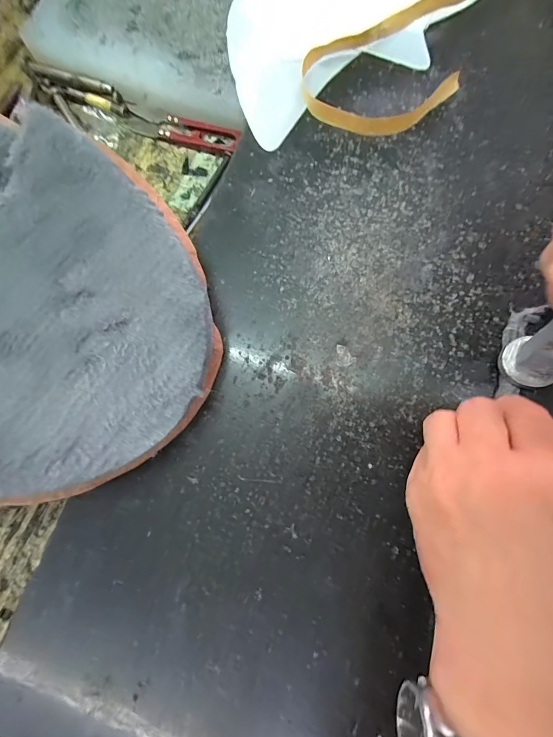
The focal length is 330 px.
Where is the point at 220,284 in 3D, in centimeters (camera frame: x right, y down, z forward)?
(-3.7, -5.6, 21.7)

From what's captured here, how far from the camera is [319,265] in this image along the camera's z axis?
219 mm

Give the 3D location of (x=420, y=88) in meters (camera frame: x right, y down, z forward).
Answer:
(0.109, -0.212, 0.246)

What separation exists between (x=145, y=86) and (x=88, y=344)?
234 mm

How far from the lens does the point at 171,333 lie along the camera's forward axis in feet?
0.58

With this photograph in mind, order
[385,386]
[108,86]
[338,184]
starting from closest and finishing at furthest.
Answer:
[385,386] < [338,184] < [108,86]

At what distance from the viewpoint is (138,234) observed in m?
0.18

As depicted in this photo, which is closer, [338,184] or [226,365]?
[226,365]

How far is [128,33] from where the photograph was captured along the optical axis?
262 millimetres

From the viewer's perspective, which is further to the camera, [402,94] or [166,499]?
[402,94]

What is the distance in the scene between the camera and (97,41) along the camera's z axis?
0.26 meters

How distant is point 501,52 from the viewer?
0.25 meters

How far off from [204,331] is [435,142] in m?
0.22

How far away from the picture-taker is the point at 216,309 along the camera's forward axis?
0.21 m

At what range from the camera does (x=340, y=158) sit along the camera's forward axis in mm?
236

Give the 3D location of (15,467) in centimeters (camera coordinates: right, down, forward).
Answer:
(-12.7, 4.8, 15.7)

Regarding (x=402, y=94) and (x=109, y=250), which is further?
(x=402, y=94)

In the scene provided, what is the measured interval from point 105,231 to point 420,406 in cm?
21.1

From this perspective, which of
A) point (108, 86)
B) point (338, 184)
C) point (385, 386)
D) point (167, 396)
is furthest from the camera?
point (108, 86)

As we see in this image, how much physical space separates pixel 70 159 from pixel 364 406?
0.745 ft

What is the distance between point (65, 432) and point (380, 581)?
184mm

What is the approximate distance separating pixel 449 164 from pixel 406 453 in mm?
204

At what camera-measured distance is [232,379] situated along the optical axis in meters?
0.20
